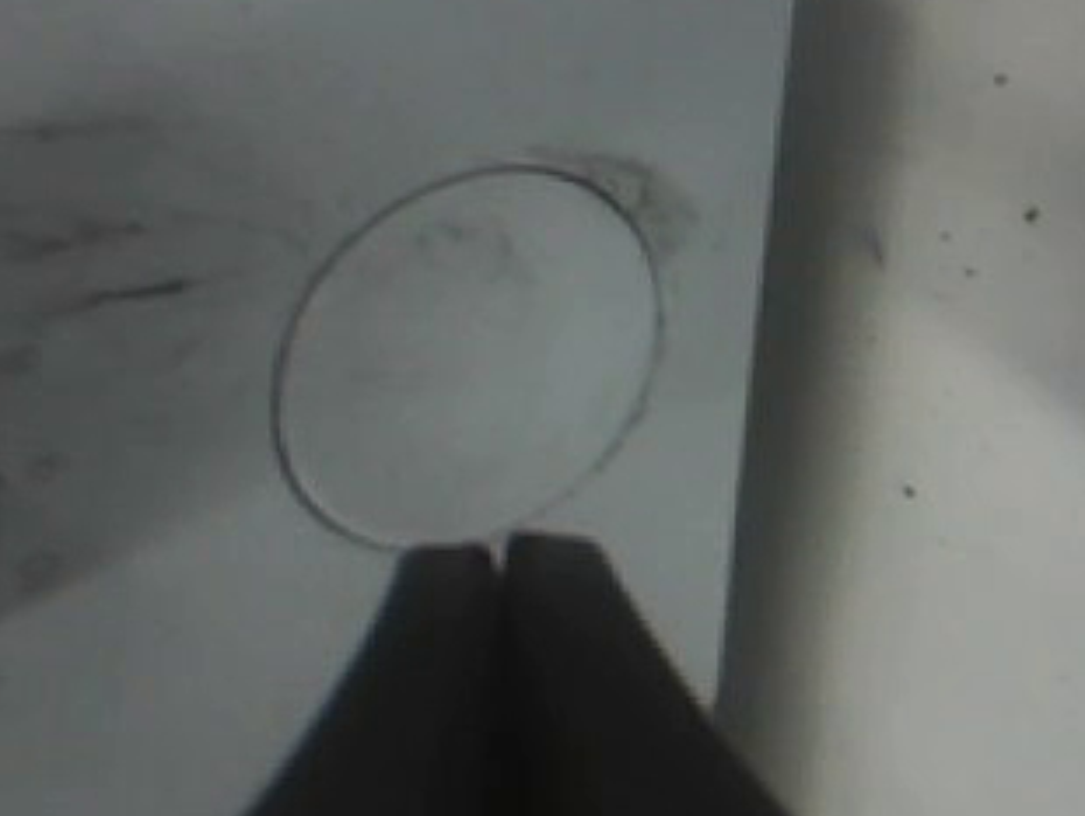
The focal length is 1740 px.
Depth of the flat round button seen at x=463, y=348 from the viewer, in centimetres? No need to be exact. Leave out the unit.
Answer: 14
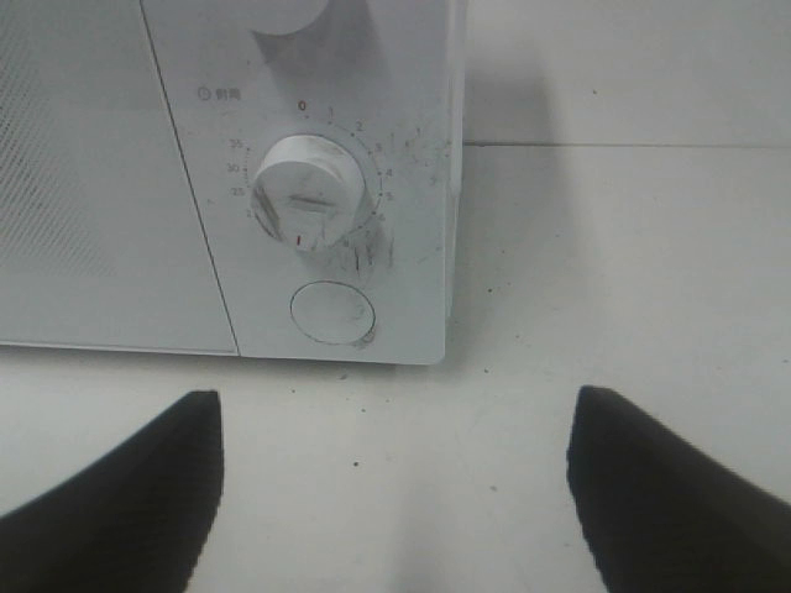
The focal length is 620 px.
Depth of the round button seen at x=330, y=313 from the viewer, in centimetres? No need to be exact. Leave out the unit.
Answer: 26
